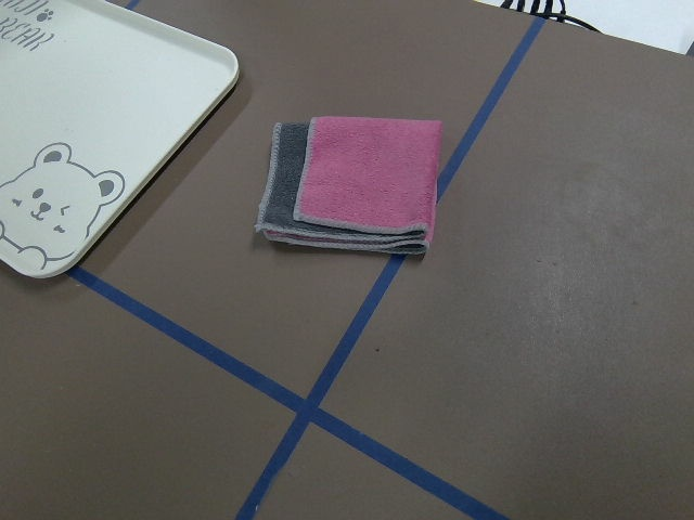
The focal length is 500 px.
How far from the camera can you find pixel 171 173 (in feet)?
1.40

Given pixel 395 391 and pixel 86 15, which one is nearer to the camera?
pixel 395 391

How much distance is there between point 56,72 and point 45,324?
0.28 m

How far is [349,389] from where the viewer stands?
32.7 cm

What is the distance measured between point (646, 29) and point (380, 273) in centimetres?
39.0

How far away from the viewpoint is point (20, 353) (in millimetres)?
368

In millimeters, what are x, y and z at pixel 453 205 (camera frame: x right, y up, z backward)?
(81, 40, -379)

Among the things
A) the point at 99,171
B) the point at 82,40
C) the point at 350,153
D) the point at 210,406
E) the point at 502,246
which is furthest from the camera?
the point at 82,40

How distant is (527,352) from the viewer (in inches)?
12.73

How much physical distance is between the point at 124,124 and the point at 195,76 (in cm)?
8.0

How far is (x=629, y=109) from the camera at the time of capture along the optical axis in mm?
396

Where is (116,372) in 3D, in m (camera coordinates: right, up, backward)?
(-0.163, -0.080, -0.353)

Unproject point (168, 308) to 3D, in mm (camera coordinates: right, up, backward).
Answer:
(-132, -37, -370)

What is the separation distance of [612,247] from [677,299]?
0.05 metres

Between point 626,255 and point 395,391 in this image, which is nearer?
point 395,391

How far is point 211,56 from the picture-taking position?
0.48 meters

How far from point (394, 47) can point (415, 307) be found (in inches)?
10.03

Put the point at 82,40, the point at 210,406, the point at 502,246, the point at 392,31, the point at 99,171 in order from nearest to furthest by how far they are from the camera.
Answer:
1. the point at 210,406
2. the point at 502,246
3. the point at 99,171
4. the point at 392,31
5. the point at 82,40

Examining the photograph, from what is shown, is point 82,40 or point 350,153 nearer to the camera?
point 350,153

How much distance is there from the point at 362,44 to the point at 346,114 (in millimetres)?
83

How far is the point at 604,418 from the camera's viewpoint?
30.1 cm

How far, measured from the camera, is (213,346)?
1.156ft

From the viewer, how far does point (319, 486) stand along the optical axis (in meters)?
0.30
